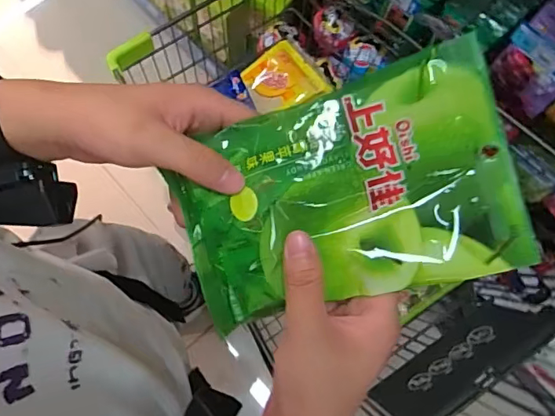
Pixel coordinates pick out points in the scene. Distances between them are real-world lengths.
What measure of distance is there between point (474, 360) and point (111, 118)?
674mm

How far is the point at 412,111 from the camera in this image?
0.296 metres

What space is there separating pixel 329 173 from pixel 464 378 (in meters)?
0.565

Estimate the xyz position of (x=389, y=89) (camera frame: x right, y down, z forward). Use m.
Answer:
(0.065, -0.069, 0.294)

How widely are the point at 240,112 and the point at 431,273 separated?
0.151 meters

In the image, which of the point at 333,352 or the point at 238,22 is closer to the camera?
the point at 333,352

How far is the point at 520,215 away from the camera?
0.296 m

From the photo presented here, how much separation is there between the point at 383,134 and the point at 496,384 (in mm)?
539

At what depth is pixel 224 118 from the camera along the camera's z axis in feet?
1.018

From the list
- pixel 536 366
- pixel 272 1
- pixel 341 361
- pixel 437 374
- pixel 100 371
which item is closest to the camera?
pixel 341 361

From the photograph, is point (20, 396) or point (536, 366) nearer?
point (20, 396)

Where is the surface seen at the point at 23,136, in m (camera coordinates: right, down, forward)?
(-0.155, -0.044, 0.296)

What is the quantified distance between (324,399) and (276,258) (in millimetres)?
84

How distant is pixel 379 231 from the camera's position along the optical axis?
0.987ft

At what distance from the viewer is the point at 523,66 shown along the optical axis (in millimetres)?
891

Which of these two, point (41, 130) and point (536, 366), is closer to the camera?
point (41, 130)

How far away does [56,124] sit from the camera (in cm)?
28.8

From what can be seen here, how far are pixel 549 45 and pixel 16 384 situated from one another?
81.5 cm

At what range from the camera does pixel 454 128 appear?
297 mm

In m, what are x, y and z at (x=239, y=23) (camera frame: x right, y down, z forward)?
(-0.107, -0.524, 1.409)

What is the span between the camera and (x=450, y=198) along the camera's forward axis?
0.981ft

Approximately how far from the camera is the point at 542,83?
0.871m

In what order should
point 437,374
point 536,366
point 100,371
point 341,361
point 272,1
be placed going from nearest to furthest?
point 341,361 < point 100,371 < point 536,366 < point 437,374 < point 272,1
